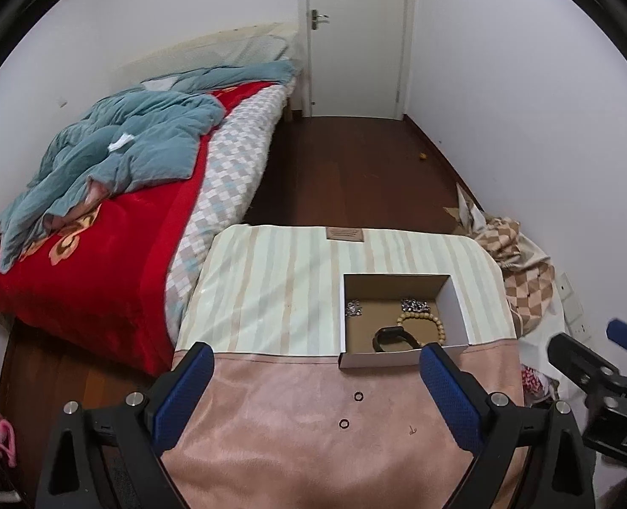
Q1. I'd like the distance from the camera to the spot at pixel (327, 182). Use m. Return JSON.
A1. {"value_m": 1.44}

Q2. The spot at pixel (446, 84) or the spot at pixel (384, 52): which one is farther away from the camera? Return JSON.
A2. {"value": "spot at pixel (384, 52)"}

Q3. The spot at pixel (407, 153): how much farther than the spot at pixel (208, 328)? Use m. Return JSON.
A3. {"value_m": 1.32}

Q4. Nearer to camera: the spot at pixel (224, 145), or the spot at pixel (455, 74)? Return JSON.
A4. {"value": "spot at pixel (224, 145)"}

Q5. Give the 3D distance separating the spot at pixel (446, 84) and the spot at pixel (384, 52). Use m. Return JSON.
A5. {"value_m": 0.74}

